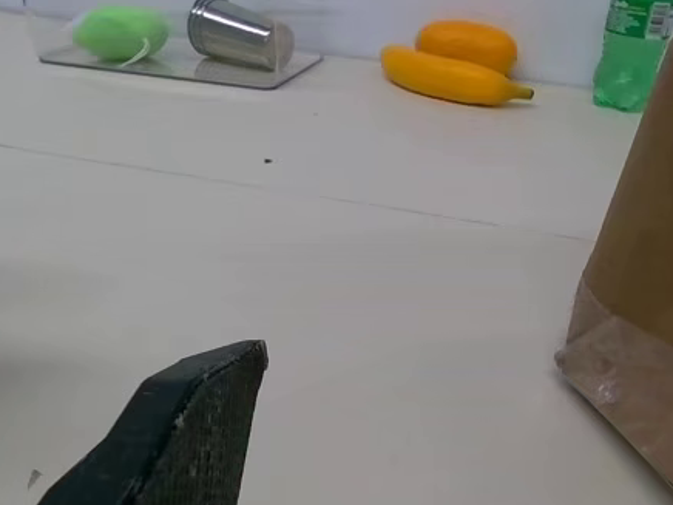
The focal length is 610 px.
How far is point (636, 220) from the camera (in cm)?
18.2
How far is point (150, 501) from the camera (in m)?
0.06
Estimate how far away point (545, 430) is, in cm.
20.7
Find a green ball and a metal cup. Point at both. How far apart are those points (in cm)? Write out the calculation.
Green ball: at (114, 33), depth ≈ 55.1 cm
Metal cup: at (230, 33), depth ≈ 58.1 cm
Offset in the image plane ≈ 9.8 cm
Depth offset = 58.1 - 55.1 = 3.0 cm
Total distance = sqrt(offset in the image plane^2 + depth offset^2) = sqrt(9.8^2 + 3.0^2) = 10.2 cm
